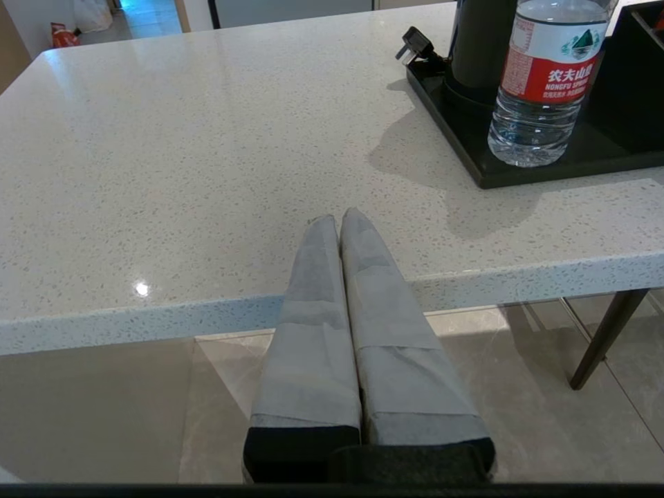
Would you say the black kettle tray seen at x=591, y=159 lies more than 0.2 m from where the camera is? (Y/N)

Y

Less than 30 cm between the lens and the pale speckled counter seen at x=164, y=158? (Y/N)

N

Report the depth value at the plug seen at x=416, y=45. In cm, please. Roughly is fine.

53

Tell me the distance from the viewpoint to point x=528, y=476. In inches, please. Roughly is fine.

41

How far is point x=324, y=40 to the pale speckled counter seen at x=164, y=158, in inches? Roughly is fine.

14

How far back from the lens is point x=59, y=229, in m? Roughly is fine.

0.39

